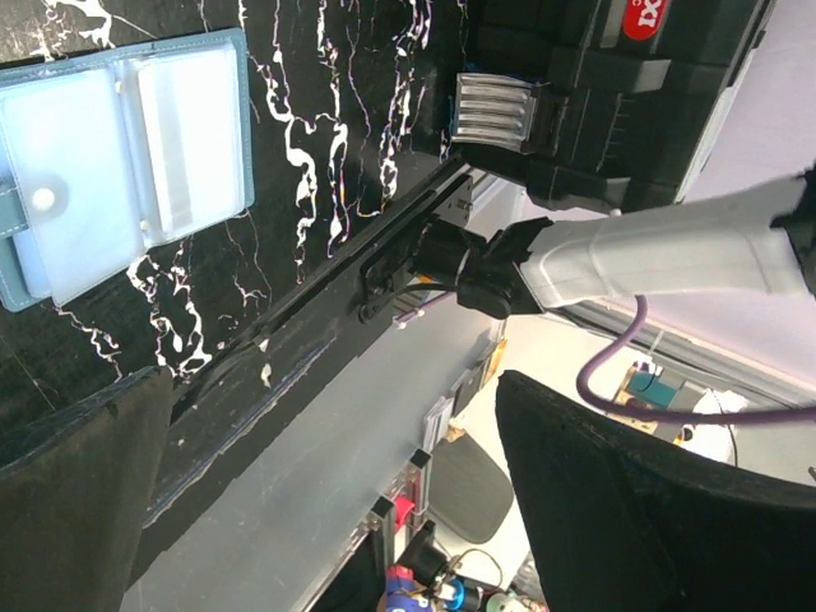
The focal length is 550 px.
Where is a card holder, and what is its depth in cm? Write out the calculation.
Location: (107, 139)
Edge pixels: (81, 58), (120, 271)
Size in pixels = √((120 − 81)² + (271 − 58)²) = 217 px
Physical size ≈ 10.0 cm
Distance from the camera = focal length × physical size ÷ size in pixels = 550 × 10.0 ÷ 217 = 25.3 cm
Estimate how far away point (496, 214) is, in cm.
75.0
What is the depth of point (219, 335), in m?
0.397
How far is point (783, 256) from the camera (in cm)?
31.3
